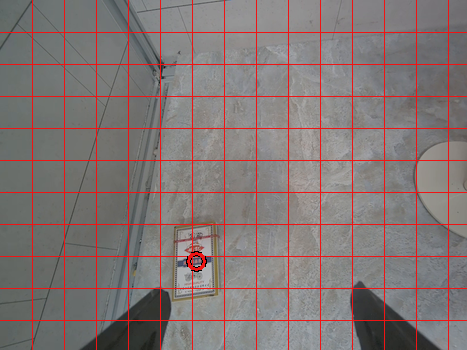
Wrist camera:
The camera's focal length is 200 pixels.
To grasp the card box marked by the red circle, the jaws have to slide left.
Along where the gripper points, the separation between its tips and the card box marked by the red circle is 121 millimeters.
